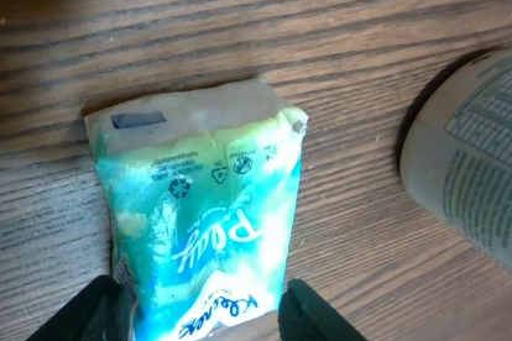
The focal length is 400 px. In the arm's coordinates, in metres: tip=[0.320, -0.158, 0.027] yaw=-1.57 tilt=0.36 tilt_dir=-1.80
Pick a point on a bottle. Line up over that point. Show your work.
Bottle: at (496, 162)
Going straight down, the gripper lands at: (183, 270)
Error right in the image: about 0.095 m
Error up in the image: about 0.017 m
Image right, in the arm's axes = (cos(yaw), sin(yaw)) = (cos(-1.57), sin(-1.57)) = (0.001, -1.000)
Image up, in the arm's axes = (-sin(yaw), cos(yaw)) = (1.000, 0.001)
Move = error right * image right + error up * image up = 0.095 * (0.001, -1.000) + 0.017 * (1.000, 0.001) = (0.017, -0.095) m
Target = tip + move = (0.320, -0.158) + (0.017, -0.095) = (0.337, -0.253) m
Distance to move = sqrt(0.017^2 + (-0.095)^2) = 0.097 m
Lined up already (within 0.02 m)? 0.097 >= 0.02, so no
